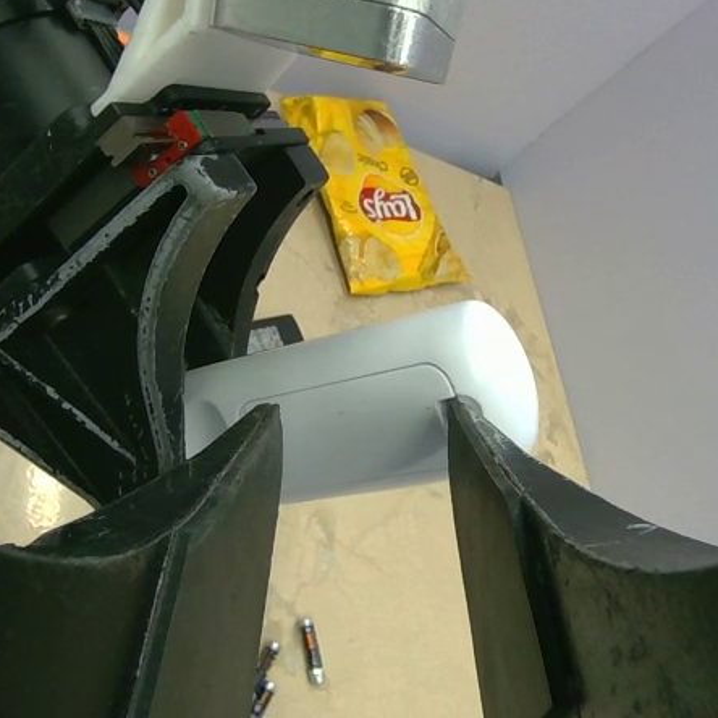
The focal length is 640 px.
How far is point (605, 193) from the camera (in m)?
0.77
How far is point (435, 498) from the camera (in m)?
0.57
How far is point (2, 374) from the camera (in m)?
0.17
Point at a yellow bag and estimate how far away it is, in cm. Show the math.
Position in the image: (392, 240)
Edge pixels: (339, 98), (412, 290)
Span in the image = sqrt((412 - 339)**2 + (290 - 98)**2) = 205 px
Actual span ~ 22.3 cm
Depth = focal length * actual span / span in the image = 640 * 22.3 / 205 = 69.6 cm
